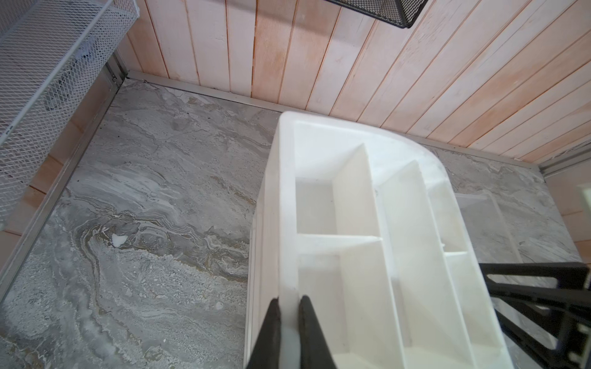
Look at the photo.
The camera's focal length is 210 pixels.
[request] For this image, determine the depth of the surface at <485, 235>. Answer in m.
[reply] Approximately 0.457 m.
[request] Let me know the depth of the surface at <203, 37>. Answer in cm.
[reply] The camera is 39.5 cm from the surface at <203, 37>.
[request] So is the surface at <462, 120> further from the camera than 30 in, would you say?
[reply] no
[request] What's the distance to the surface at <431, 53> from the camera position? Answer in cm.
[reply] The camera is 39.3 cm from the surface at <431, 53>.
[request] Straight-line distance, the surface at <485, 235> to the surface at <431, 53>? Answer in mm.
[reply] My estimate is 379 mm.
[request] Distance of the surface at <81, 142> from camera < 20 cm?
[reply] no
